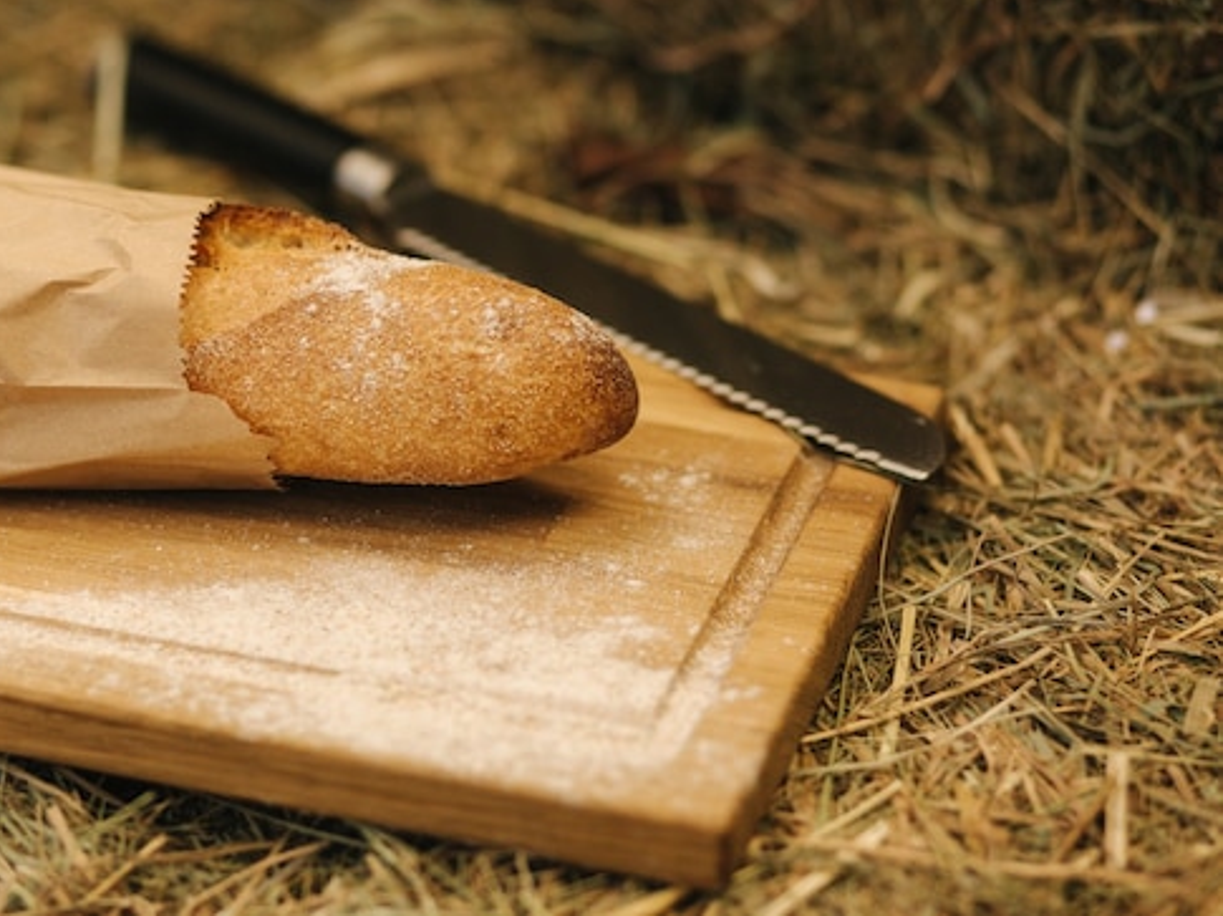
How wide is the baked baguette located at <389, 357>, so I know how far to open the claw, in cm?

6.4

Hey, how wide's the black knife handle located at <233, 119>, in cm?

2.9

